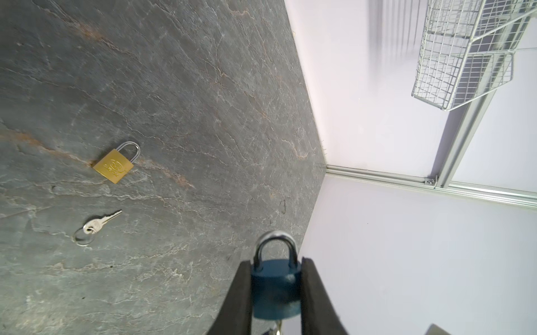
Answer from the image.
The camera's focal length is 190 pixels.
**Which way should the camera pan to bring the key at (x=92, y=227) to the middle of the frame: right or left?
a: left
b: right**
a

**If you scatter-plot the objects' pixel coordinates on matplotlib's default y-up axes without inverting them, which of the brass padlock at (x=114, y=165) or the blue padlock at (x=275, y=274) is plotted higher?
a: the blue padlock
b: the brass padlock**
a

**Rejecting the object shown higher in the frame, which of the key at (x=92, y=227) or the brass padlock at (x=114, y=165) would be chosen?
a: the key
b: the brass padlock**
a

**Cutting a taut straight cable from the camera to each object, which object, the brass padlock at (x=114, y=165) or the blue padlock at (x=275, y=274), gets the longer cable?
a: the brass padlock
b: the blue padlock**
a

**If the brass padlock at (x=114, y=165) were slid sideways to the nearer side edge of the photo, which edge would it reach, left or right?
a: right
b: left**
b

**If a tape measure were stretched from the blue padlock at (x=275, y=274) to the brass padlock at (x=114, y=165), which way would it unroll in the image, right or left?
a: right
b: left**
b

